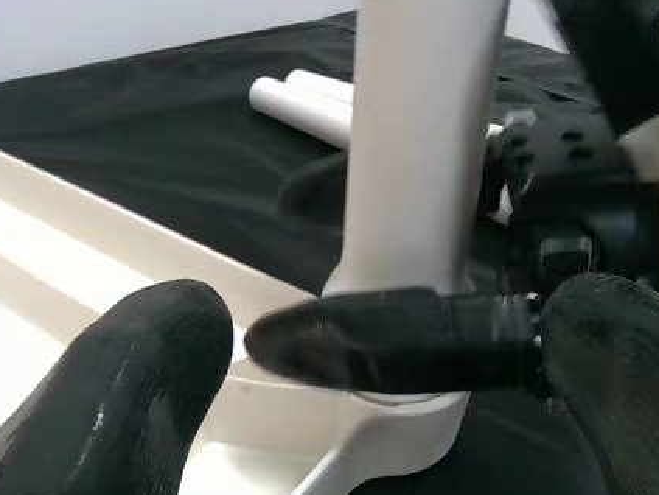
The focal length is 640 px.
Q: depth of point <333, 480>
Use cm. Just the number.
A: 18.1
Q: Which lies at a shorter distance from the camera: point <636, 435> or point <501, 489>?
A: point <636, 435>
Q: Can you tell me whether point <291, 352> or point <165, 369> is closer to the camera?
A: point <165, 369>
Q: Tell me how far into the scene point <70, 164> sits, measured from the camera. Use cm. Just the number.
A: 37.6
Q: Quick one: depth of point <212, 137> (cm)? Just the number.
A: 43.0
